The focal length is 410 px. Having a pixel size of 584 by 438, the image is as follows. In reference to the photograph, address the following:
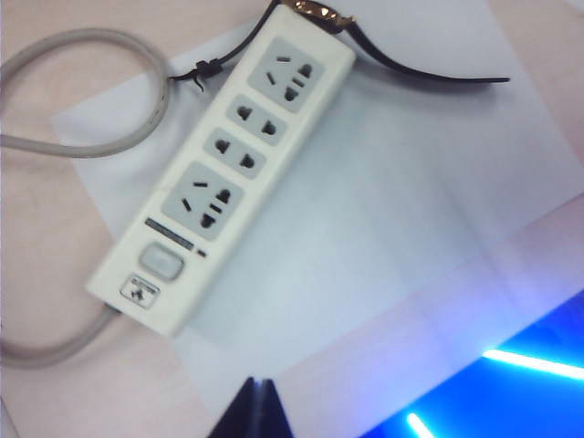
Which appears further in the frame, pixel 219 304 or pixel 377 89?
pixel 377 89

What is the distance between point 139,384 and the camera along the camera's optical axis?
0.251 m

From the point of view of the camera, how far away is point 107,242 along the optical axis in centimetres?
25.7

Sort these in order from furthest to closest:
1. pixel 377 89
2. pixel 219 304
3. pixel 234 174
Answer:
pixel 377 89, pixel 219 304, pixel 234 174

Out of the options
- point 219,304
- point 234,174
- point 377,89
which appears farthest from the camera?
point 377,89

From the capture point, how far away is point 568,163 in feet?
0.963

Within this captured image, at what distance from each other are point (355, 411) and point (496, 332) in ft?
0.353

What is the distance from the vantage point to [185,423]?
0.827 ft

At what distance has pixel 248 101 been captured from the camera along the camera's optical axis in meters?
0.237

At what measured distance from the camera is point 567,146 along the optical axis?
0.966 ft

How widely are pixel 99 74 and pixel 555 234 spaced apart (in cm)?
32.1

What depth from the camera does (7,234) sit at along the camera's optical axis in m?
0.251

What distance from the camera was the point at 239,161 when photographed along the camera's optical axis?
9.23 inches

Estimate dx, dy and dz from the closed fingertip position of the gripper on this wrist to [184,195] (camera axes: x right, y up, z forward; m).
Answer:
(-0.054, 0.051, 0.134)

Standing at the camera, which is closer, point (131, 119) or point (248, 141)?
point (248, 141)

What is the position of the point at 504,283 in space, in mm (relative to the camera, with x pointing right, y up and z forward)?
(138, -43, 281)

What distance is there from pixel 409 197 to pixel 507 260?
80 millimetres

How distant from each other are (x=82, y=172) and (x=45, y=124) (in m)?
0.038

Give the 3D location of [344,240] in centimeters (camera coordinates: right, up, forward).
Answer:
(2.9, -1.3, 27.2)

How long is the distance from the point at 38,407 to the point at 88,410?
2.8 cm

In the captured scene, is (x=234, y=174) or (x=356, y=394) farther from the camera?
(x=356, y=394)

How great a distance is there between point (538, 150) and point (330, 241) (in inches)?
6.36

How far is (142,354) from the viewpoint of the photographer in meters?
0.253

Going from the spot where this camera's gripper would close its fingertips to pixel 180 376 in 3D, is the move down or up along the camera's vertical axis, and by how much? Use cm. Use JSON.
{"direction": "down", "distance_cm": 5.8}

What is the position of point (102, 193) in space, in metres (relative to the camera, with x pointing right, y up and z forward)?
(-0.123, 0.016, 0.259)

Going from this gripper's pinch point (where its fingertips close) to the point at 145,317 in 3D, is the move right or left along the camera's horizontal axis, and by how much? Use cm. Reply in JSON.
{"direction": "left", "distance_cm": 7.3}

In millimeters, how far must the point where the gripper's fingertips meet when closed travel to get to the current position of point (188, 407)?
185
